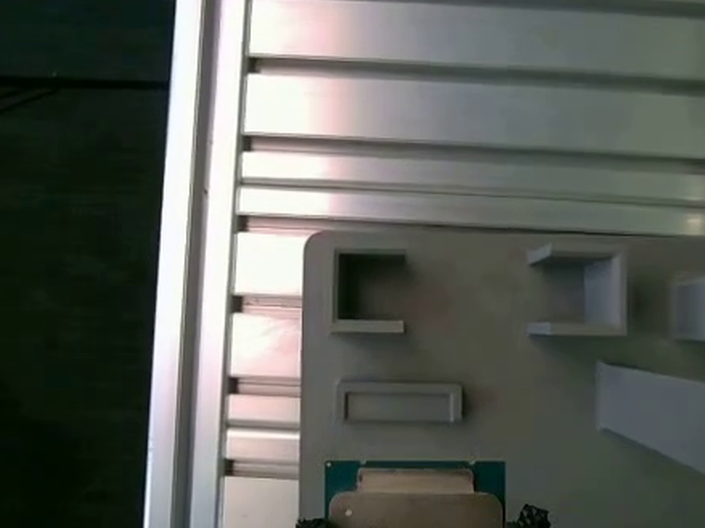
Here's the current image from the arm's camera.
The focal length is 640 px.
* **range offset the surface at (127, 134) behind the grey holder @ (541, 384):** 88.7cm.
